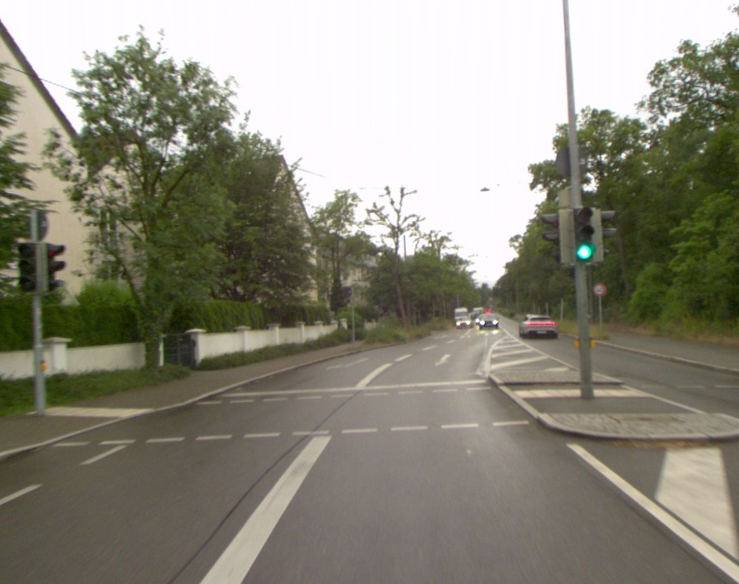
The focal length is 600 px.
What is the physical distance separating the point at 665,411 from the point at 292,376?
1142cm

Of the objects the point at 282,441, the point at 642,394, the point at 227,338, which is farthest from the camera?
the point at 227,338

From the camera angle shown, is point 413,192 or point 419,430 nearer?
point 419,430

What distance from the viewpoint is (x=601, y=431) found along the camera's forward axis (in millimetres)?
7710

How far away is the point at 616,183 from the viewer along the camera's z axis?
50.3 metres

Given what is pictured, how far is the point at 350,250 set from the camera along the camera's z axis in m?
56.9

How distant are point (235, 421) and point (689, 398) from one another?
8.36 meters

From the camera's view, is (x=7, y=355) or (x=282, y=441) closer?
(x=282, y=441)

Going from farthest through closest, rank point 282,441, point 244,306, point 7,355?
point 244,306
point 7,355
point 282,441

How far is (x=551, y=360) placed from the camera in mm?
19815

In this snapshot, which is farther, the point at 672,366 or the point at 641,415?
the point at 672,366

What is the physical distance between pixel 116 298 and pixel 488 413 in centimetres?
1712

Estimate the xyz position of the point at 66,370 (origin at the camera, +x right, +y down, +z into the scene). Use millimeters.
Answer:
(-7090, 1874, 14200)

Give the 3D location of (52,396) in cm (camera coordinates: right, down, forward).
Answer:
(-688, 230, 1313)

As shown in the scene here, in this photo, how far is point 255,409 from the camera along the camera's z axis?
11.9 metres

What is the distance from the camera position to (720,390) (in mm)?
11983

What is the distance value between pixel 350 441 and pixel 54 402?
8.06 m

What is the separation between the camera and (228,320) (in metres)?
23.5

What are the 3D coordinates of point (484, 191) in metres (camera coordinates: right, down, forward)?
(5.06, -4.34, 26.58)

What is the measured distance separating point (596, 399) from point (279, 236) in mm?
20757

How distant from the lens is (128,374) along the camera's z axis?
1581 cm

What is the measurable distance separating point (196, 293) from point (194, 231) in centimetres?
182

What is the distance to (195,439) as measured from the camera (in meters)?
9.25
